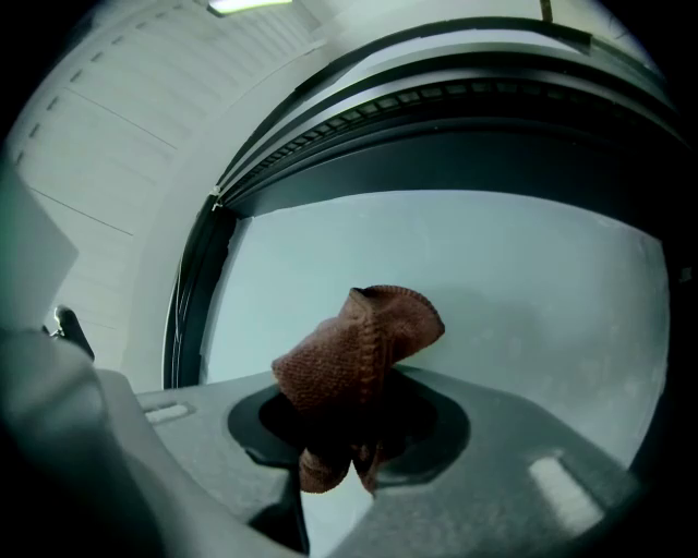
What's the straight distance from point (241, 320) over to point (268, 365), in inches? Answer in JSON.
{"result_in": 4.5}
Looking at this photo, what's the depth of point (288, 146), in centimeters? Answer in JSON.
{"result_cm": 13.7}
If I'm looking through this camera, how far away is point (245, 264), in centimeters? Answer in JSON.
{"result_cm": 30.1}
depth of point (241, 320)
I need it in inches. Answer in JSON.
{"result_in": 9.9}
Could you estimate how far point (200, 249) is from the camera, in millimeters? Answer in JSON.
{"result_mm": 328}
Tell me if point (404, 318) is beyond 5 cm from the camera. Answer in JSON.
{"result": true}
